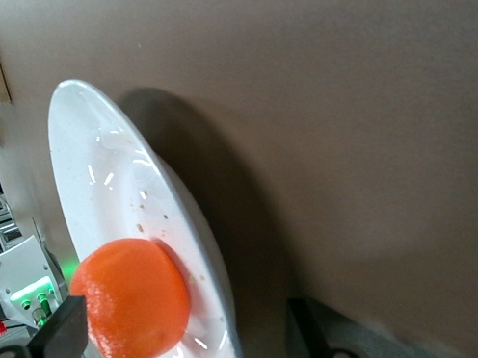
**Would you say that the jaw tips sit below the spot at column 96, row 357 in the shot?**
no

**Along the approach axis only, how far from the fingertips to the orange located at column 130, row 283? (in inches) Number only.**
1.3

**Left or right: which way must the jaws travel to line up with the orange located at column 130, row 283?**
left

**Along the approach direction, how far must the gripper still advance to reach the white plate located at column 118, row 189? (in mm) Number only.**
91

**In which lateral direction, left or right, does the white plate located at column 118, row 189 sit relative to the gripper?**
left

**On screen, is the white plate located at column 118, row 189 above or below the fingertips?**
above

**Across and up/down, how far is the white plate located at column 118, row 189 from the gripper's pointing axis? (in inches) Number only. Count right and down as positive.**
[-2.0, -1.5]

